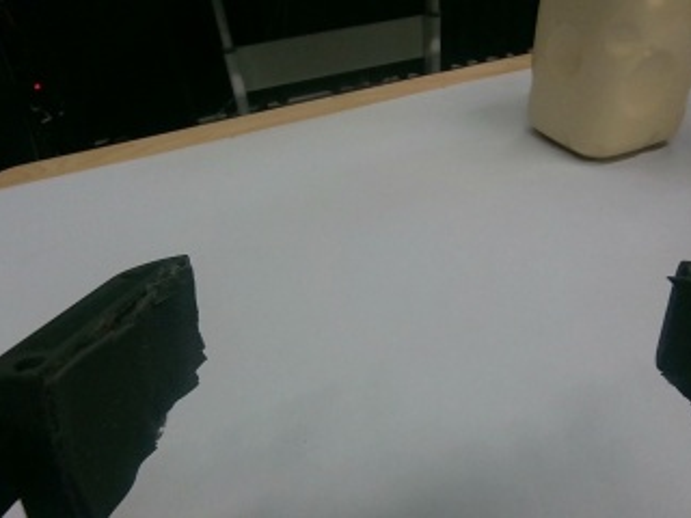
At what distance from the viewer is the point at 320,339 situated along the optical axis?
20.1cm

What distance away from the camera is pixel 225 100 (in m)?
1.655

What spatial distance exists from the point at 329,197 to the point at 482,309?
12.9cm

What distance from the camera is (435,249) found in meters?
0.241

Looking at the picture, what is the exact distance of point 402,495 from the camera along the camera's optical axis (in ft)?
0.478

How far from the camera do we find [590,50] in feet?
0.852

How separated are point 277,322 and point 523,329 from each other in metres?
0.107

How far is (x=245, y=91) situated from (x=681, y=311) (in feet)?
5.630

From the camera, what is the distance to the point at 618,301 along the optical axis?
198 mm

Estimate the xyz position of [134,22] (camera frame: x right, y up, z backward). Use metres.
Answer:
(-0.632, 0.715, -1.454)

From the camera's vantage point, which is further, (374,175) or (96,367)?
(374,175)

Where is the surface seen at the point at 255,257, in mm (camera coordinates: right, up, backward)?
(-47, 1, -252)

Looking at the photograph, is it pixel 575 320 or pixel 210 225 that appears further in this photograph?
pixel 210 225

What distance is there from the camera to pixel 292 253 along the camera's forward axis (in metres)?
0.251

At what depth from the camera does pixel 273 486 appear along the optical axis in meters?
0.153

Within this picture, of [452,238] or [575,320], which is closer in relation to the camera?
[575,320]

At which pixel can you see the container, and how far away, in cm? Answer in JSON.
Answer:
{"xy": [616, 76], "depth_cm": 25.6}

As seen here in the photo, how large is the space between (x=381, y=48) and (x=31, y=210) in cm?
160.6
